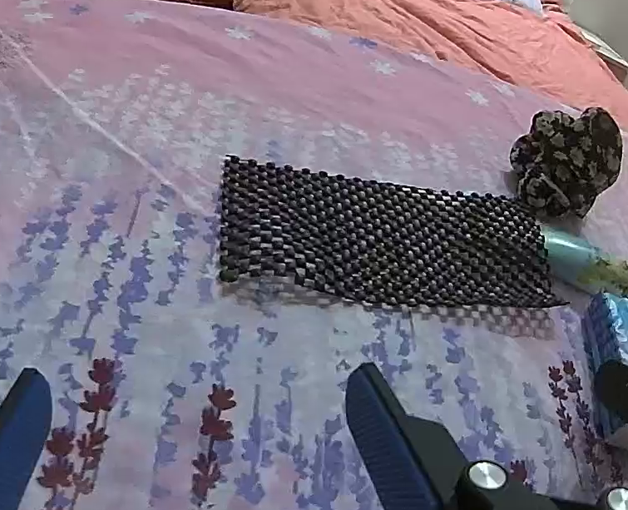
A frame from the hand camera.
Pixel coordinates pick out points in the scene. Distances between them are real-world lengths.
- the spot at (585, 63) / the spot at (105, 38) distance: 1832 mm
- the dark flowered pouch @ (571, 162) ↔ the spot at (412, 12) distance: 1335 mm
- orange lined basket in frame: No
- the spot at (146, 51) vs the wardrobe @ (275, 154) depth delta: Not in this picture
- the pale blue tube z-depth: 233 mm
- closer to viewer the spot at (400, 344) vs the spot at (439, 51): The spot at (400, 344)
